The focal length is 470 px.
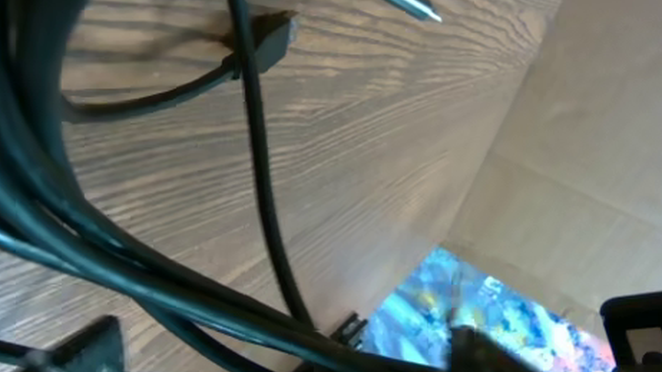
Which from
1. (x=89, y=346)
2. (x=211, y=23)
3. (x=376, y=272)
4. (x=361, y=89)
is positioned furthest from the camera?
(x=376, y=272)

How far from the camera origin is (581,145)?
0.761m

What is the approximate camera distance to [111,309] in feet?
0.584

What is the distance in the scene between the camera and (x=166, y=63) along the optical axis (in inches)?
5.61

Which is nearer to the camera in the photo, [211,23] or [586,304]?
[211,23]

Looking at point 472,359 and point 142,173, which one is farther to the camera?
point 142,173

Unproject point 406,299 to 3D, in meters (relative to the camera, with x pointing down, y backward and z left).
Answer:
(0.244, -1.021, -0.159)

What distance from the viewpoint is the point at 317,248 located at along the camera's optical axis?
34.2cm

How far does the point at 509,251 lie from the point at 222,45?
31.71 inches

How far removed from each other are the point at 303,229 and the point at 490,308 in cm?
73.5

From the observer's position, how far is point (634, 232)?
759 millimetres

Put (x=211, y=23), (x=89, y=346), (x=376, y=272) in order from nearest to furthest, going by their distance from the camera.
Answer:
(x=89, y=346) → (x=211, y=23) → (x=376, y=272)

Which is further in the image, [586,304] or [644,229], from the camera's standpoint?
[586,304]

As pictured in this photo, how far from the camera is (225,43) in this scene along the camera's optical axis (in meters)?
0.160

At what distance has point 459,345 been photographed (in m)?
0.096

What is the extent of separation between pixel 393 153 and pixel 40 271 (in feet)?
0.951

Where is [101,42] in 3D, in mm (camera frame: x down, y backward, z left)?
(-39, -120, 62)

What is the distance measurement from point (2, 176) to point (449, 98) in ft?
1.338

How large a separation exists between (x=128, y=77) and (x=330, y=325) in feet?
1.336

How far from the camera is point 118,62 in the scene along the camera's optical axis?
0.127m

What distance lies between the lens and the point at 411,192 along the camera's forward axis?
1.656 ft

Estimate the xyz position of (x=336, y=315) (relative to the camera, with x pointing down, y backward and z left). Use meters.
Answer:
(0.136, -0.496, -0.004)

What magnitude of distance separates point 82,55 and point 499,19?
1.428 feet
